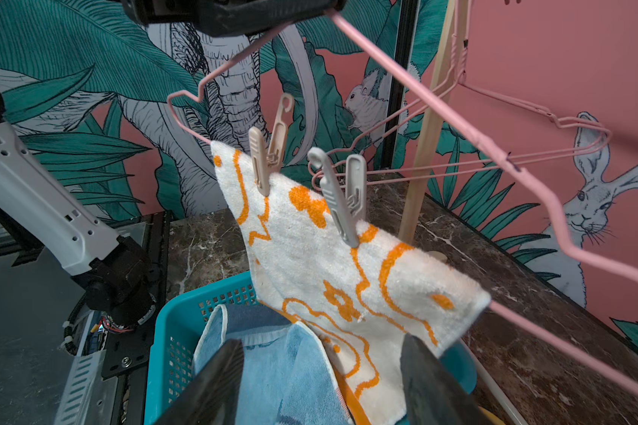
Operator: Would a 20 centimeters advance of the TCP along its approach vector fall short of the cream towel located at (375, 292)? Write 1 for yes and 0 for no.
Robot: 0
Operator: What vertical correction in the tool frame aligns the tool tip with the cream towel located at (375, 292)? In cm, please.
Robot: down by 4.6 centimeters
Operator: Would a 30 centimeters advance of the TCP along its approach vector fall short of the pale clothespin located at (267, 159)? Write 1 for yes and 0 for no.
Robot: 0
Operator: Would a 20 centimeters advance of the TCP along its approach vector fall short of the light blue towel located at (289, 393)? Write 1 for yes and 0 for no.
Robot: 0
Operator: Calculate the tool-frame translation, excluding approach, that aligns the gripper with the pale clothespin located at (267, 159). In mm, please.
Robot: left by 44 millimeters; up by 26 millimeters
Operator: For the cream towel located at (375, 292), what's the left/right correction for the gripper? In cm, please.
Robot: right by 4.0 centimeters
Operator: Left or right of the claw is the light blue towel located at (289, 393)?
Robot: left
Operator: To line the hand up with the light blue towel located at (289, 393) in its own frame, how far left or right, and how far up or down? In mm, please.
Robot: left by 34 millimeters; down by 224 millimeters
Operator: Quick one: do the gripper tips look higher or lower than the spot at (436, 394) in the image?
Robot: higher
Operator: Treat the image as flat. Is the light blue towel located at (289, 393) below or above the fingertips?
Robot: below
